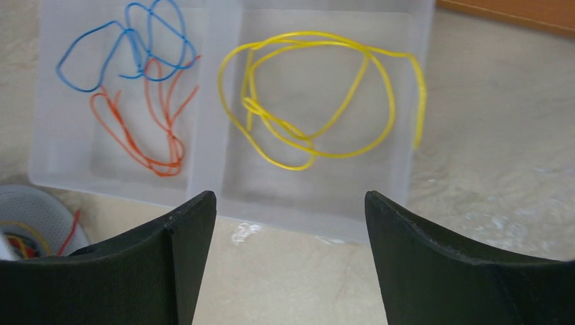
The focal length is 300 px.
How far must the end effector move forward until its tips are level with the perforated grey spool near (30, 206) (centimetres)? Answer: 7.6 centimetres in the pointing direction.
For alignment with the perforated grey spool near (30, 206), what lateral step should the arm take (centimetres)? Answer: 27.3 centimetres left, more or less.
